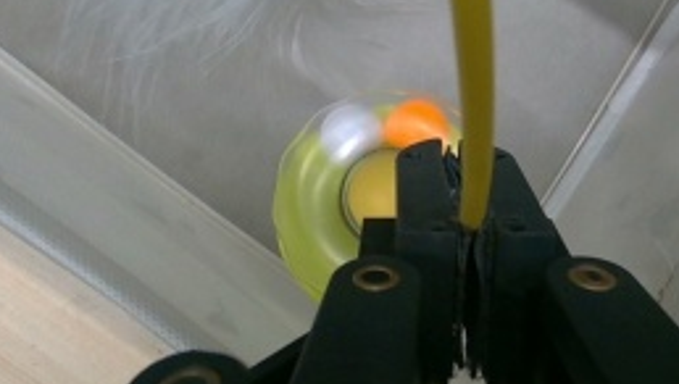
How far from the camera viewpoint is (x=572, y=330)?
6.4 cm

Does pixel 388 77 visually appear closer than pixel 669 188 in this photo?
No

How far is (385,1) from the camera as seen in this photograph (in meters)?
0.319

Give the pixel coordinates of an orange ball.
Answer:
[417, 117]

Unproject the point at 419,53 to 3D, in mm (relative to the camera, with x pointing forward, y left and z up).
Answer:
(318, -46, 78)

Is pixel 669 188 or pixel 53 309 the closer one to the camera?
pixel 669 188

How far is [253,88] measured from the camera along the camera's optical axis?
32.1cm

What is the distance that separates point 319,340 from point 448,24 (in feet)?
0.931

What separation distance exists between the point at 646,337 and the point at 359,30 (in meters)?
0.281

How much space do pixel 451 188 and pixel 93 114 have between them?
27.7 centimetres

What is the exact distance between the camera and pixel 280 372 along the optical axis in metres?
0.071

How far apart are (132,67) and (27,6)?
6.8 cm

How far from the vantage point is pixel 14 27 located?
328 mm

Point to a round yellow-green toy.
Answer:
[319,206]

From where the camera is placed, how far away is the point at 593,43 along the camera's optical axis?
0.313m

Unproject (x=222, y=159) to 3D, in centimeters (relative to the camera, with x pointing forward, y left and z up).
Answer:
(32.1, 6.3, 1.8)

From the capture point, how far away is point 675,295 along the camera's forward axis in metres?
0.171

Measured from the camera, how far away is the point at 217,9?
1.059 feet
